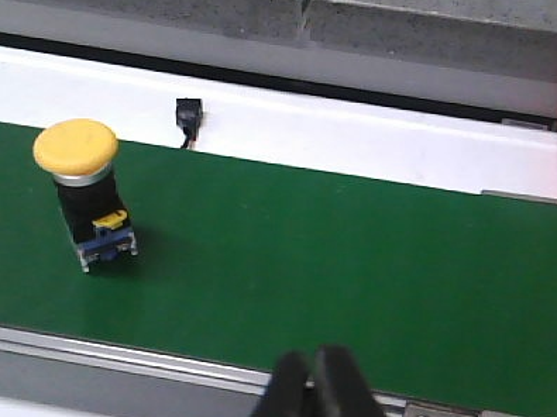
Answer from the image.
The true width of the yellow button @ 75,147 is 0.037m.
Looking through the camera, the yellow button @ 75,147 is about 0.322m away.
